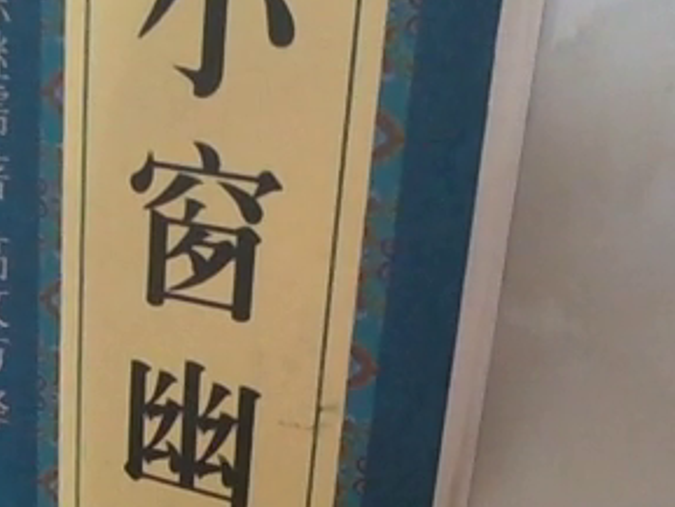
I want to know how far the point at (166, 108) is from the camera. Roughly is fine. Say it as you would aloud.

Three inches

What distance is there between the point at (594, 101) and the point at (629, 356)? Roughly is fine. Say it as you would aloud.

One inch

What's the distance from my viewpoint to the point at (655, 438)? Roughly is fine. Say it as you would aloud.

Three inches

